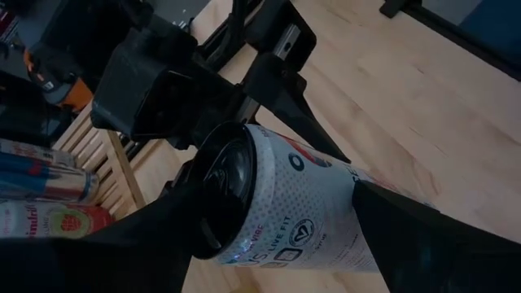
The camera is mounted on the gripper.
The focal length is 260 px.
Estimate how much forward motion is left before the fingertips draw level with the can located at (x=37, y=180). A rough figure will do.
19cm
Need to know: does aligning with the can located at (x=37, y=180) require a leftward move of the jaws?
Yes
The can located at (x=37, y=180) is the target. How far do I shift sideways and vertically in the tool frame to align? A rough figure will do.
29cm to the left, 9cm down
